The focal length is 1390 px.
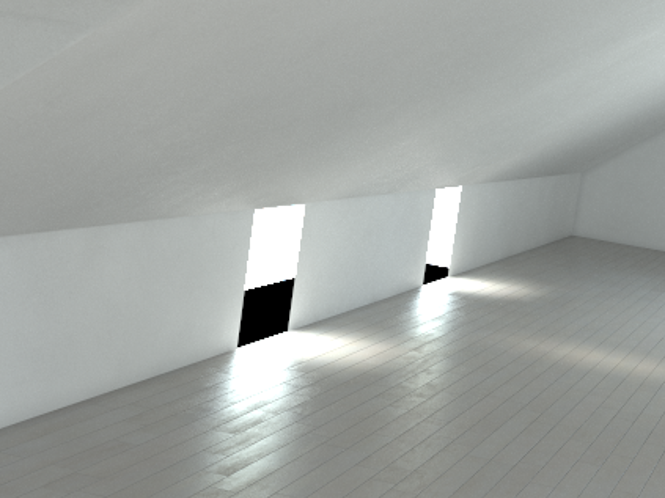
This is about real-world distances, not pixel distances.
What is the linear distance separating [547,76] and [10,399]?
434 centimetres

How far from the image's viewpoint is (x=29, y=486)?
5.85 metres

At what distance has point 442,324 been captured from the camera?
10.9 m

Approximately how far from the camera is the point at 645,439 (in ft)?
26.1

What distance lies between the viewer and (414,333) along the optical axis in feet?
34.0

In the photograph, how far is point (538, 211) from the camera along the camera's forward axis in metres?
17.1

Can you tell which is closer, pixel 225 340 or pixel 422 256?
pixel 225 340

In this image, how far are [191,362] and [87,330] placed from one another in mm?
1303

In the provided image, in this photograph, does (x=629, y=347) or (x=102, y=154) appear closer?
(x=102, y=154)

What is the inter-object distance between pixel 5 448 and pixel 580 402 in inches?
151

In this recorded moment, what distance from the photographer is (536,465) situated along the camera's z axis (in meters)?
7.09

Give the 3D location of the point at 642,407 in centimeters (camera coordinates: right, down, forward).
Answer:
(199, 102, 881)

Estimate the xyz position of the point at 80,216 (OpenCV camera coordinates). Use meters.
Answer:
(-1.16, -0.15, 6.71)

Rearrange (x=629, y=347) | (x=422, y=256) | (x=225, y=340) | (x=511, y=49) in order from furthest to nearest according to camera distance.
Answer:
(x=422, y=256) > (x=629, y=347) > (x=225, y=340) > (x=511, y=49)

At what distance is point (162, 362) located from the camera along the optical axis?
8067 millimetres

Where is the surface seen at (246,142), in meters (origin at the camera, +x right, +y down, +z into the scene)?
(-0.41, -0.51, 6.82)

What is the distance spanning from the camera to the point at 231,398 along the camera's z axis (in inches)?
304

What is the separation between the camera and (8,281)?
21.2ft

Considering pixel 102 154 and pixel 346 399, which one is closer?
pixel 102 154

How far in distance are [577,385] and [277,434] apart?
2877 millimetres

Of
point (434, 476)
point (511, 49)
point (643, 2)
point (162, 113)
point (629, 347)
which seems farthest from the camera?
point (629, 347)

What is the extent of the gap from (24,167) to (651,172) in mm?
14908

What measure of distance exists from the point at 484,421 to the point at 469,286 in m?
5.32
